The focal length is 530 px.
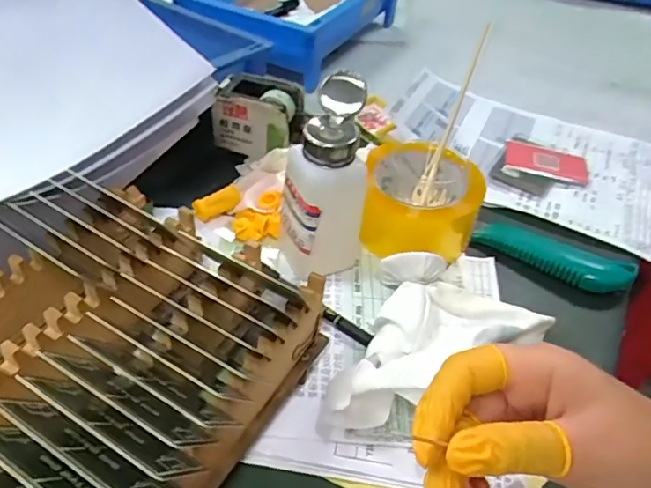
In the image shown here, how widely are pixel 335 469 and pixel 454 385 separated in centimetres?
13.0

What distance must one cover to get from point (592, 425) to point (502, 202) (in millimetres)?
328

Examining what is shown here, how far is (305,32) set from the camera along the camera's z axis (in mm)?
583

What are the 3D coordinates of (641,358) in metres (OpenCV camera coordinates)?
(0.703, 0.256, 1.216)

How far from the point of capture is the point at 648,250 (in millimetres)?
505

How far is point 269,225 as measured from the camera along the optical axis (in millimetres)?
464

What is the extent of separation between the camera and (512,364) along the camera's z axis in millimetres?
243

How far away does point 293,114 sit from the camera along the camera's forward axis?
0.50m

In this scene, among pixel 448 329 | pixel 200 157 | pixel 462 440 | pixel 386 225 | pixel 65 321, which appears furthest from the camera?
pixel 200 157

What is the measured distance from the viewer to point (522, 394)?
0.24 metres

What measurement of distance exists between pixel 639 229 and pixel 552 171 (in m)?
0.10

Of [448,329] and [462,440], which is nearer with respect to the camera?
[462,440]

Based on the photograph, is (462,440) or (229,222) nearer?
(462,440)

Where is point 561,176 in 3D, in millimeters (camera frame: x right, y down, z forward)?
(243, -69, 559)

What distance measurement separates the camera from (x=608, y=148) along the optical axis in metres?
0.61

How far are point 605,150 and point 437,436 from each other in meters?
0.50

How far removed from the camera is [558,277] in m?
0.46

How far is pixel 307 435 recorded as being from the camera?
338 mm

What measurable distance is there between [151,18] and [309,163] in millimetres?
179

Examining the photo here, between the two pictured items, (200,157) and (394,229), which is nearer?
(394,229)

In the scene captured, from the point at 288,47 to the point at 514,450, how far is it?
0.51 m

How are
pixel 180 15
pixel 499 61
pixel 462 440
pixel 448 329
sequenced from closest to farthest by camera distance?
pixel 462 440, pixel 448 329, pixel 180 15, pixel 499 61

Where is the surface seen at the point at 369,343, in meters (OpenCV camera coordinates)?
(0.031, 0.071, 0.383)
